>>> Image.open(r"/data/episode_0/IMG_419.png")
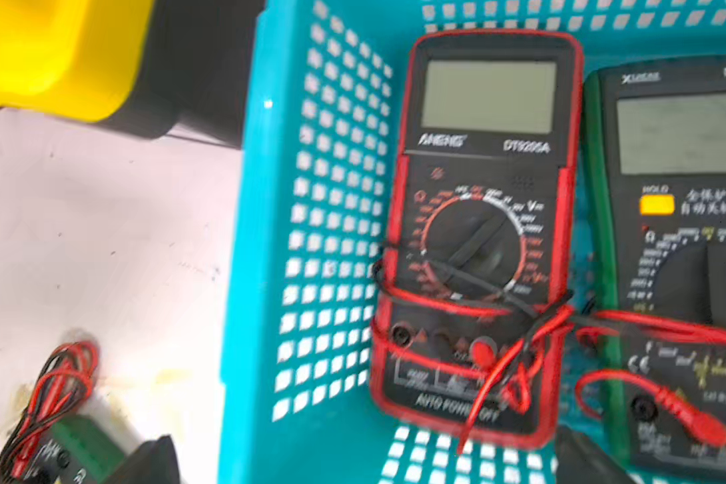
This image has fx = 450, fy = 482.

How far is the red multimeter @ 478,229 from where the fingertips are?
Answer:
Estimated at 13.4 cm.
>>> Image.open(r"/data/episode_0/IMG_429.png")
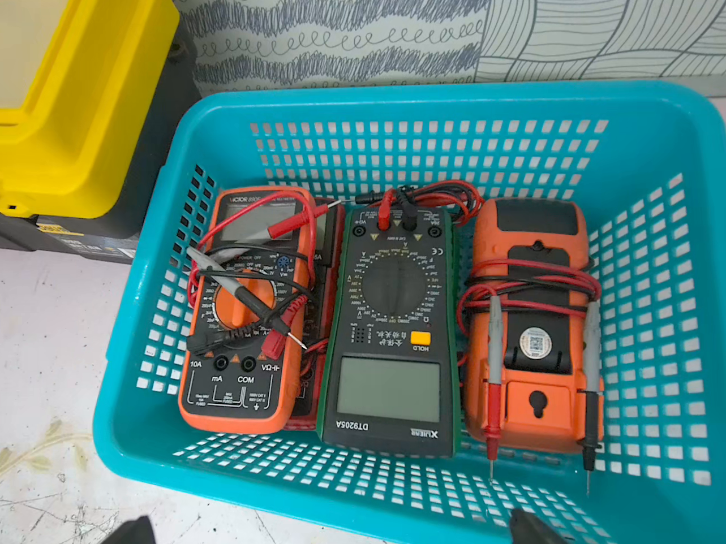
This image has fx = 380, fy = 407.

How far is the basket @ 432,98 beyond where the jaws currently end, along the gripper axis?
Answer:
23.0 cm more.
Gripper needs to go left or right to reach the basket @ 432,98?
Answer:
Right!
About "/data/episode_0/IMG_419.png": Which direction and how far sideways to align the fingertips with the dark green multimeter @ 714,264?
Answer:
My estimate is 14.5 cm right.
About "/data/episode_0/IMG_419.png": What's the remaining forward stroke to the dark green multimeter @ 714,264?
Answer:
9.3 cm or so.
